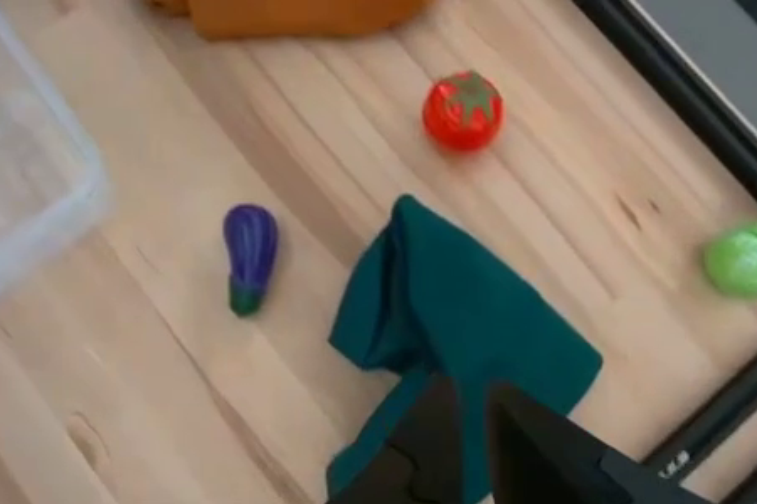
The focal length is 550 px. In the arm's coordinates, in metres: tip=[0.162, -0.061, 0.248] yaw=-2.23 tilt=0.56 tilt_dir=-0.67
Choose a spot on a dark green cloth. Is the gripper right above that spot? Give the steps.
Dark green cloth: at (456, 343)
Where the gripper would land: (427, 414)
Error right in the image ≈ 0.016 m
Error up in the image ≈ 0.040 m
Image right, in the arm's axes = (cos(yaw), sin(yaw)) = (cos(-2.23), sin(-2.23)) = (-0.612, -0.790)
Image up, in the arm's axes = (-sin(yaw), cos(yaw)) = (0.790, -0.612)
Move = error right × image right + error up × image up = 0.016 × (-0.612, -0.790) + 0.040 × (0.790, -0.612) = (0.022, -0.037) m
New position = tip + move = (0.162, -0.061) + (0.022, -0.037) = (0.184, -0.098) m
Length of the move = √(0.022² + (-0.037)²) = 0.043 m
Lined up (within 0.02 m)? 0.043 ≥ 0.02, so no
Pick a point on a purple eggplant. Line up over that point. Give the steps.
Purple eggplant: at (249, 249)
Where the gripper would land: (427, 414)
Error right in the image ≈ -0.115 m
Error up in the image ≈ 0.104 m
Image right, in the arm's axes = (cos(yaw), sin(yaw)) = (cos(-2.23), sin(-2.23)) = (-0.612, -0.790)
Image up, in the arm's axes = (-sin(yaw), cos(yaw)) = (0.790, -0.612)
Move = error right × image right + error up × image up = -0.115 × (-0.612, -0.790) + 0.104 × (0.790, -0.612) = (0.153, 0.027) m
New position = tip + move = (0.162, -0.061) + (0.153, 0.027) = (0.315, -0.034) m
Length of the move = √(0.153² + 0.027²) = 0.155 m
Lined up to begin with (within 0.02 m)? 0.155 ≥ 0.02, so no
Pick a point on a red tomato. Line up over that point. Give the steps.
Red tomato: at (463, 110)
Where the gripper would land: (427, 414)
Error right in the image ≈ 0.023 m
Error up in the image ≈ 0.195 m
Image right, in the arm's axes = (cos(yaw), sin(yaw)) = (cos(-2.23), sin(-2.23)) = (-0.612, -0.790)
Image up, in the arm's axes = (-sin(yaw), cos(yaw)) = (0.790, -0.612)
Move = error right × image right + error up × image up = 0.023 × (-0.612, -0.790) + 0.195 × (0.790, -0.612) = (0.140, -0.138) m
New position = tip + move = (0.162, -0.061) + (0.140, -0.138) = (0.302, -0.199) m
Length of the move = √(0.140² + (-0.138)²) = 0.197 m
Lined up to begin with (within 0.02 m)? 0.197 ≥ 0.02, so no
